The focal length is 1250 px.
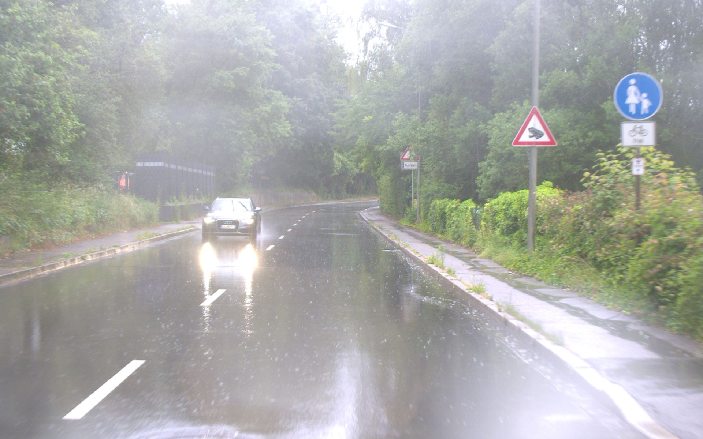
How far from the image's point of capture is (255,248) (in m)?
43.5

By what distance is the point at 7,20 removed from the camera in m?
24.8

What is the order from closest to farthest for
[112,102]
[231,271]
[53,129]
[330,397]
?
[330,397] < [53,129] < [231,271] < [112,102]

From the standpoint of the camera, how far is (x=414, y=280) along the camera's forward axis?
5340 cm

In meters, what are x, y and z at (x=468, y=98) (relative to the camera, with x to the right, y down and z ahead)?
(4.40, -4.29, 46.39)

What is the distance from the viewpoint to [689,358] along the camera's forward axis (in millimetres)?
13087

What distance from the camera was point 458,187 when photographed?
47.7m

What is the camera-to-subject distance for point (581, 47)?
133 feet

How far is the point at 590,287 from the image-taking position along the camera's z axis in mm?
18547

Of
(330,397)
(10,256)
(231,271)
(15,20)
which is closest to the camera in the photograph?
(330,397)

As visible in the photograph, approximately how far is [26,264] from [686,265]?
1486 centimetres

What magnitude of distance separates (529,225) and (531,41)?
17.8 metres

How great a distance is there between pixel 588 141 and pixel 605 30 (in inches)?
137

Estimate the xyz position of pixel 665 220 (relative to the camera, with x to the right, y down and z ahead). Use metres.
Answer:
(3.57, 0.05, 14.15)

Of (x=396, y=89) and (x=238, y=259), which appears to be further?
(x=396, y=89)

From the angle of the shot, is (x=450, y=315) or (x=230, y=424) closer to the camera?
(x=230, y=424)

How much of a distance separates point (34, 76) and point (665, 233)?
1558 centimetres

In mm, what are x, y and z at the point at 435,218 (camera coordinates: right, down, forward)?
(3508, 163, 51245)

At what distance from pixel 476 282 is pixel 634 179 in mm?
3626

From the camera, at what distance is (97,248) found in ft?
107

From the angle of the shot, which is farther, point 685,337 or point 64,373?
point 64,373

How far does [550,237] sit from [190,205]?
123 ft

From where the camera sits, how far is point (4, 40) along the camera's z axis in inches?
962
